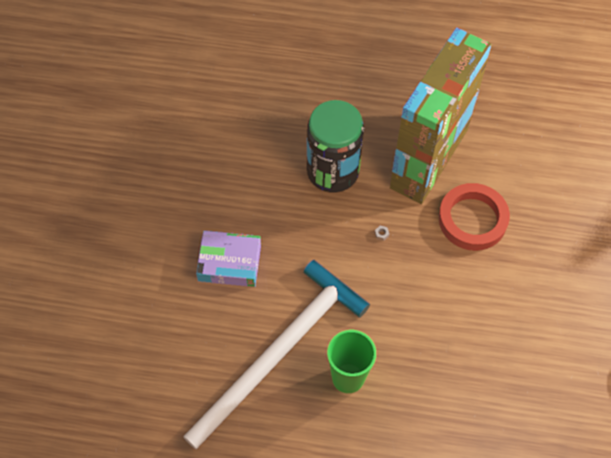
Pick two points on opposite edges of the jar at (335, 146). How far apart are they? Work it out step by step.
Real span ≈ 8.2 cm
Edges: (306, 145), (361, 147)
Span in the image = √((361 - 306)² + (147 - 145)²) = 55 px
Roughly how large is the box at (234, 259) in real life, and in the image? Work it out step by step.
Real span ≈ 8.8 cm
Edges: (200, 256), (258, 261)
Span in the image = √((258 - 200)² + (261 - 256)²) = 58 px
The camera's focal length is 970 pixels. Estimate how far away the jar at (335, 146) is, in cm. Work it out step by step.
Distance from the camera = focal length × real span / span in the image = 970 × 8.2 / 55 = 144.6 cm
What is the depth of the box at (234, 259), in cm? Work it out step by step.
Distance from the camera = focal length × real span / span in the image = 970 × 8.8 / 58 = 147.2 cm
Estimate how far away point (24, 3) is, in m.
1.721
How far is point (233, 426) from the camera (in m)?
1.371
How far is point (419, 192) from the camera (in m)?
1.510
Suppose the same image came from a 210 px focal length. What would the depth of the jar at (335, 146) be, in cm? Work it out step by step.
Distance from the camera = focal length × real span / span in the image = 210 × 8.2 / 55 = 31.3 cm
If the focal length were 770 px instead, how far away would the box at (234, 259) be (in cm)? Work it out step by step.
Distance from the camera = focal length × real span / span in the image = 770 × 8.8 / 58 = 116.8 cm
